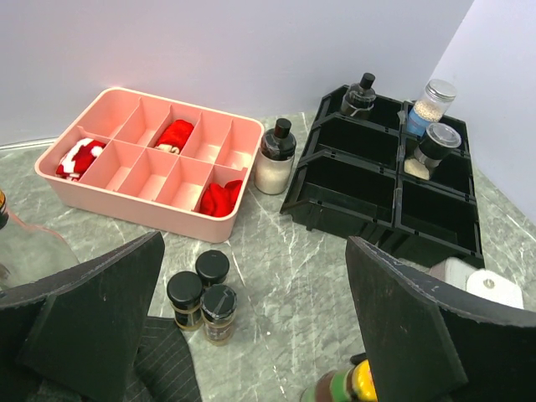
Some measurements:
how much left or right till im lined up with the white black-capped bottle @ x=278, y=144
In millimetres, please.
Right 20 millimetres.
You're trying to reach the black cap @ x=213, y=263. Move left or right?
Left.
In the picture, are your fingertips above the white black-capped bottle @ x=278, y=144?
No.
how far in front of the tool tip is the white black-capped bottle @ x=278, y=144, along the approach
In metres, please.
0.328 metres.
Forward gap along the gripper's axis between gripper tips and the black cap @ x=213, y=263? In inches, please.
4.4 inches.
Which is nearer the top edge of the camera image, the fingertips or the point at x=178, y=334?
The fingertips.
